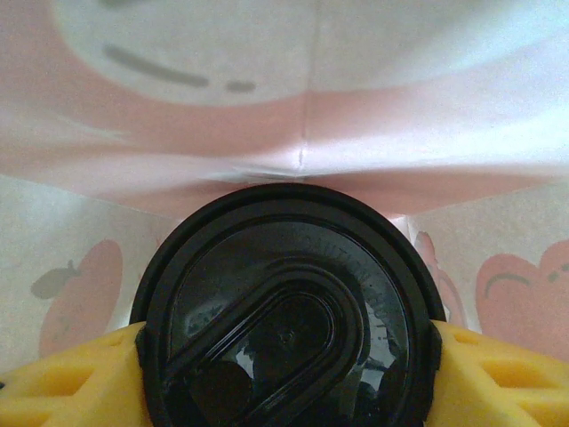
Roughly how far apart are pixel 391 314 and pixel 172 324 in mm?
52

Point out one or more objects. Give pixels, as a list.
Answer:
- coffee cup [284, 303]

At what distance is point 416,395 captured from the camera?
8.1cm

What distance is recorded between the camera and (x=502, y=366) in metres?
0.070

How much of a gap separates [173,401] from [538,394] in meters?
0.072

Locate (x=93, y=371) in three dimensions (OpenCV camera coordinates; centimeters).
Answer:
(-3.8, 3.2, 6.9)

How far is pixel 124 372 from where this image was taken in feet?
0.227

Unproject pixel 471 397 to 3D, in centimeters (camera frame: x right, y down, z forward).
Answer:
(3.4, 3.4, 6.3)

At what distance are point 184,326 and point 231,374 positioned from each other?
16 millimetres

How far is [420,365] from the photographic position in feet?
0.274

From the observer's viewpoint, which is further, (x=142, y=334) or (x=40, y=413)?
(x=142, y=334)

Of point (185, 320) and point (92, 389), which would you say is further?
point (185, 320)

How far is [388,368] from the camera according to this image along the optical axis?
80mm

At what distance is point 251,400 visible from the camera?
0.078 meters

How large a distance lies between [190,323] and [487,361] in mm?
65

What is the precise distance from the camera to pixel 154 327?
0.271ft

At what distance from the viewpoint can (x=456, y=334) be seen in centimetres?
8.2

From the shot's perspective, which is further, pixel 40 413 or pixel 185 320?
pixel 185 320
